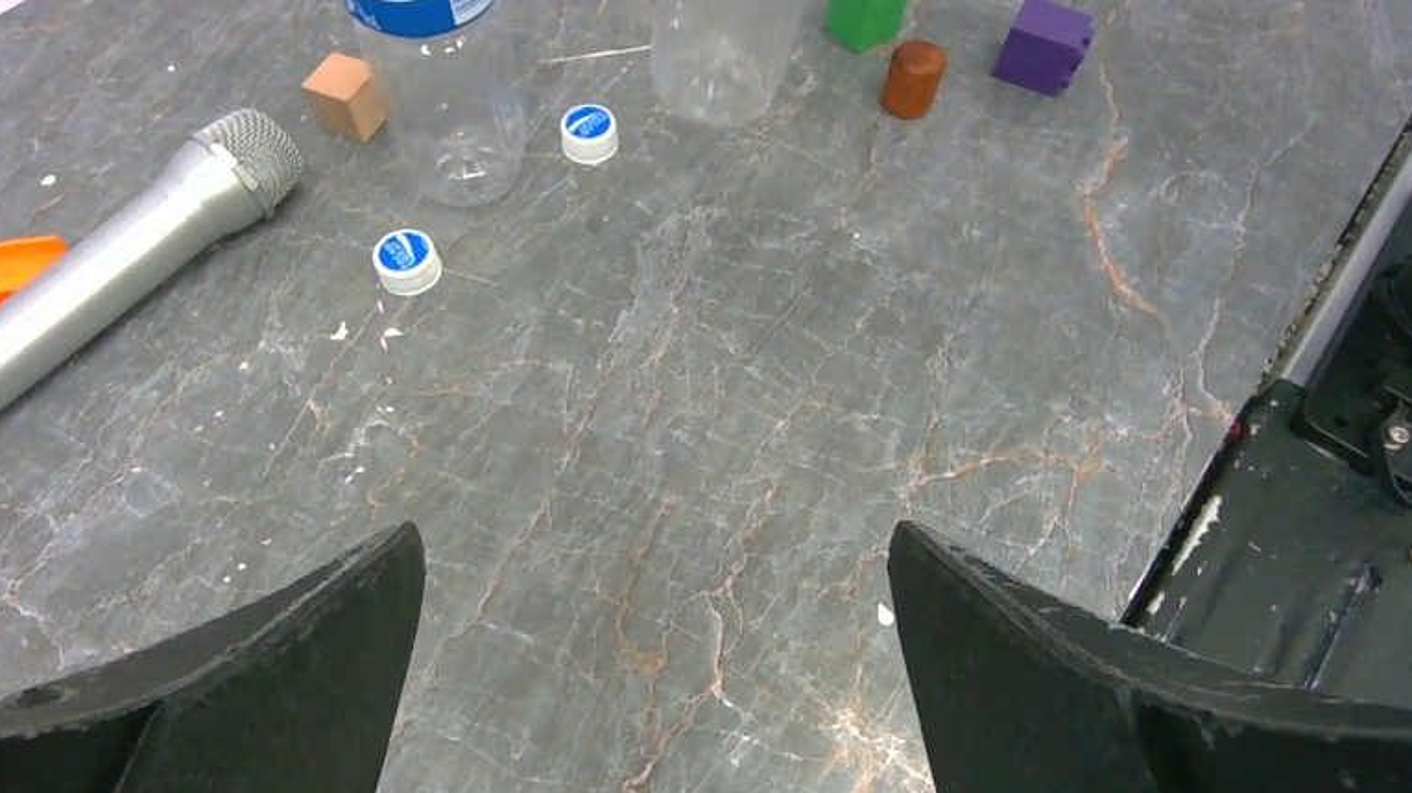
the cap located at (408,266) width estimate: 3 cm
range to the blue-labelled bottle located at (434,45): 33 cm
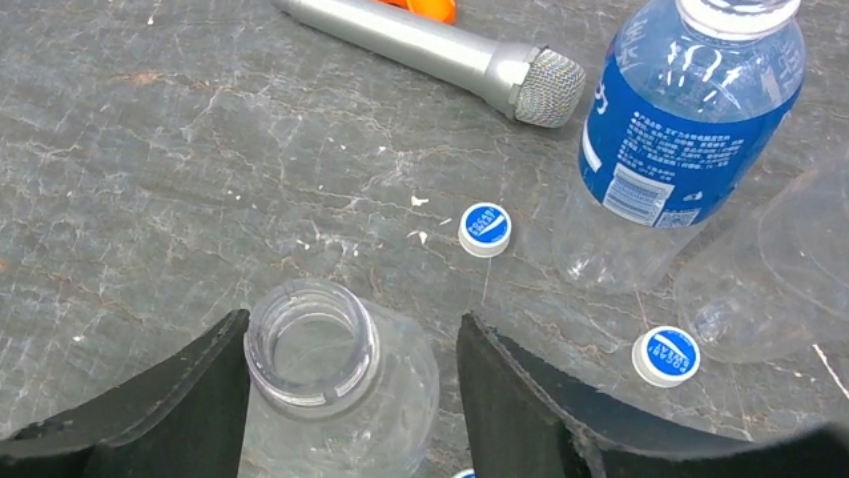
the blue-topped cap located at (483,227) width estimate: 3 cm
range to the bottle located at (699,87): 18 cm
